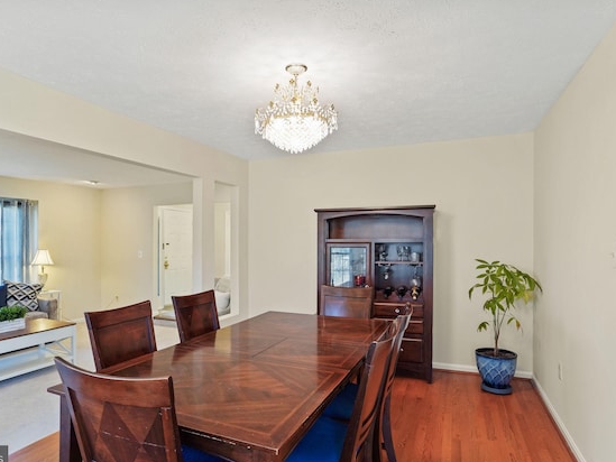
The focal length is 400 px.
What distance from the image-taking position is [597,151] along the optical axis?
2.24 meters

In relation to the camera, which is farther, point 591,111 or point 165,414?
point 591,111

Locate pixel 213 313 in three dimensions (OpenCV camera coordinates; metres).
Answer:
(-0.68, 0.59, 2.82)

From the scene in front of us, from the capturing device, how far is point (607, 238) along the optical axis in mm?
2084

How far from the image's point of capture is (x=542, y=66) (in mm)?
2466

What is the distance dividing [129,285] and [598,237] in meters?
6.63

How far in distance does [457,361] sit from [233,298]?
2.65 metres

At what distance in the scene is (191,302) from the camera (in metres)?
2.62

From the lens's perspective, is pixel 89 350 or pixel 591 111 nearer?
pixel 591 111

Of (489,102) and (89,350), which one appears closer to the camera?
(489,102)

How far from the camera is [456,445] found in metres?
2.66

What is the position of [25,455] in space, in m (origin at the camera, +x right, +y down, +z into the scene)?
(-1.80, 1.43, 2.44)

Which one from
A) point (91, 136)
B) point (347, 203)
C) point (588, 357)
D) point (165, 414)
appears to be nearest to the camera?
point (165, 414)

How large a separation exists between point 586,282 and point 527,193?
178 cm

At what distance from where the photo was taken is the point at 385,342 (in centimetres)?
152

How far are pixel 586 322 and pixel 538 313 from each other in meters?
1.41

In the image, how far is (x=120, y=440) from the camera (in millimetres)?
1191

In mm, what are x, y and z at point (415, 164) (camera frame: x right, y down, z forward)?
(1158, -721, 4354)

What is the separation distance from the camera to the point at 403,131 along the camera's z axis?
12.7 ft

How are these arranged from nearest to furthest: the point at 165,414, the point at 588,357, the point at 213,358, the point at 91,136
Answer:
the point at 165,414 → the point at 213,358 → the point at 588,357 → the point at 91,136

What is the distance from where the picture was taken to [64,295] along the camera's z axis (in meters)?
6.38

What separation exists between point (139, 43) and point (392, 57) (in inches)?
54.6

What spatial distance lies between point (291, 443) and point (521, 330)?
3478mm
